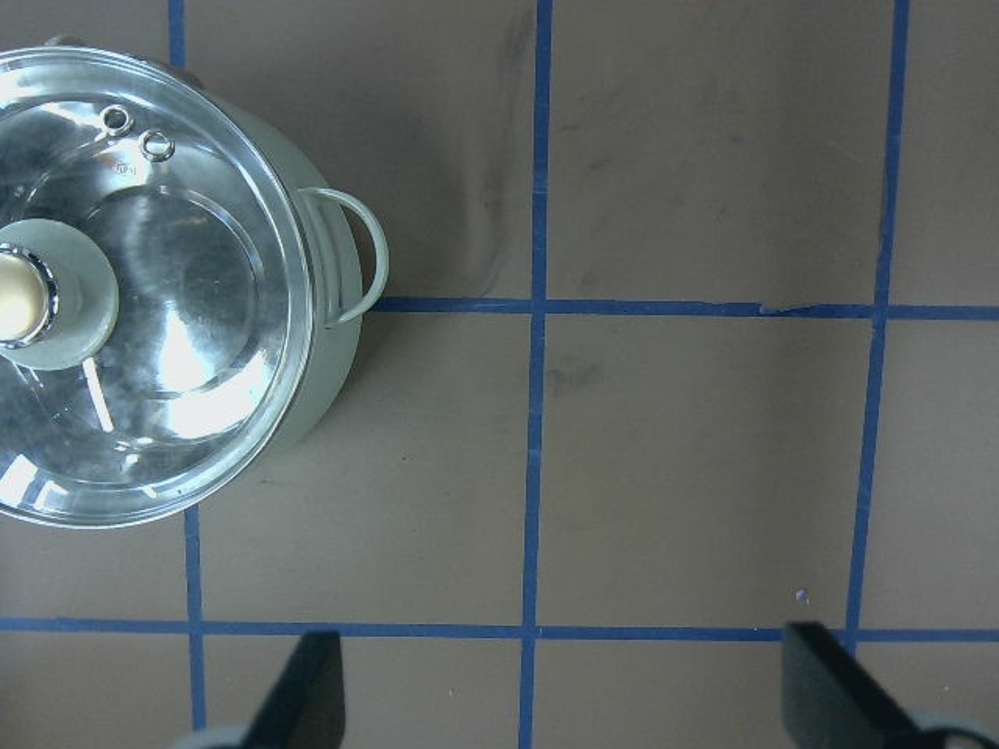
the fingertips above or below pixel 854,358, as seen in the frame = below
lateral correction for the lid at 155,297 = left
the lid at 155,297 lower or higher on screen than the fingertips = higher
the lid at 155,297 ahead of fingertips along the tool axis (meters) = 0.271
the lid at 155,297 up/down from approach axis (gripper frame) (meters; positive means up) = 0.079
